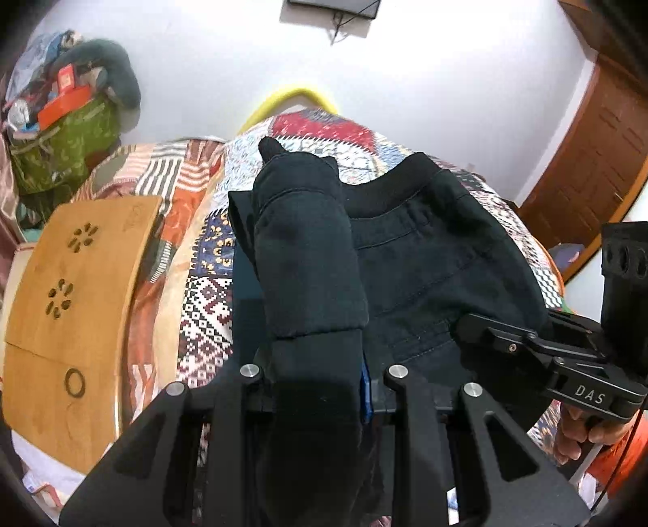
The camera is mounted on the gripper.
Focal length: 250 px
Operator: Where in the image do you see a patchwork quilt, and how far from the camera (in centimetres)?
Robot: (203, 292), 29.6 cm
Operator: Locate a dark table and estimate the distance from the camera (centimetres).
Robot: no dark table in this image
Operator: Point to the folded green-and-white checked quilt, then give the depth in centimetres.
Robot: folded green-and-white checked quilt not visible
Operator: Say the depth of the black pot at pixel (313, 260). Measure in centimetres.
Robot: no black pot in this image
